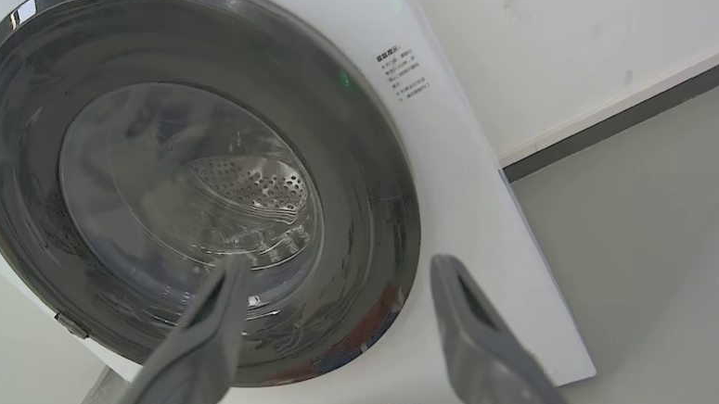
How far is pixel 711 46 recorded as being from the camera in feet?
3.101

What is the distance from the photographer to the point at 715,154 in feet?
2.748

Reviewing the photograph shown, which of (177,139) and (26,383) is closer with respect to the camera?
(177,139)

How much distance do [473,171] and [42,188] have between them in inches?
18.21

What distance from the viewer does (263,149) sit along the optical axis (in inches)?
19.77

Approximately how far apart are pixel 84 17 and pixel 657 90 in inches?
41.06

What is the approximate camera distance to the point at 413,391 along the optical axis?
0.626 metres

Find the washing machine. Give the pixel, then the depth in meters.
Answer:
(475, 200), 0.472 meters

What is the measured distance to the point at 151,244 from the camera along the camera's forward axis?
576mm

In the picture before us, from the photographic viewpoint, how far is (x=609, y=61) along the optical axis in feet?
3.193

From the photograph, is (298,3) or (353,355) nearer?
(298,3)

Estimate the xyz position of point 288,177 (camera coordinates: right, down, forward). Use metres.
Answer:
(-0.082, -0.028, 0.520)

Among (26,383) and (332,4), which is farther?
(26,383)

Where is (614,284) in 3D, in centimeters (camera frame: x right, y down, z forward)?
(40.2, 13.0, 73.3)

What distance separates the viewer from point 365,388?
630 mm

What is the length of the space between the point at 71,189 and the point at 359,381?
44.1 centimetres

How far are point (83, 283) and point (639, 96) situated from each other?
3.537ft

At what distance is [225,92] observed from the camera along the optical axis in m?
0.414
